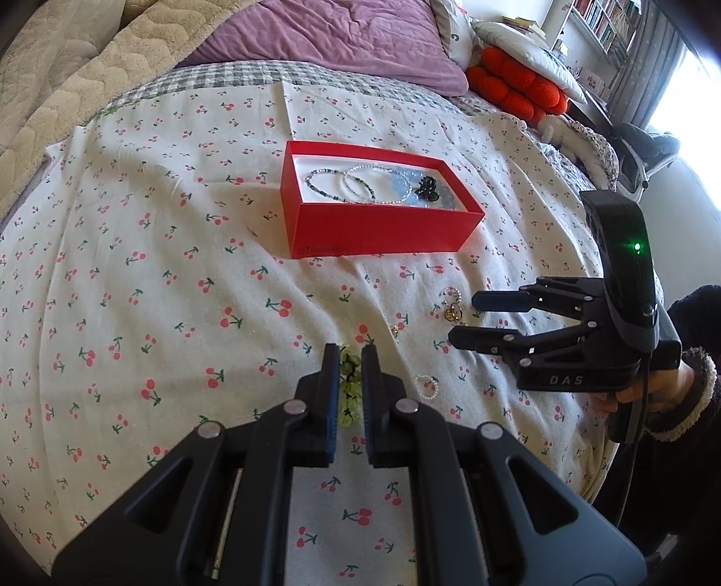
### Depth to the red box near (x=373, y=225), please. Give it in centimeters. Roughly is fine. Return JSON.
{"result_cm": 21}

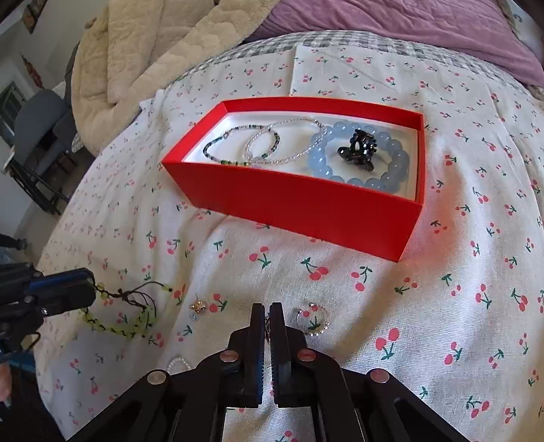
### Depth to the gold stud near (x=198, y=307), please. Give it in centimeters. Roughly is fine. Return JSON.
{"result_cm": 14}

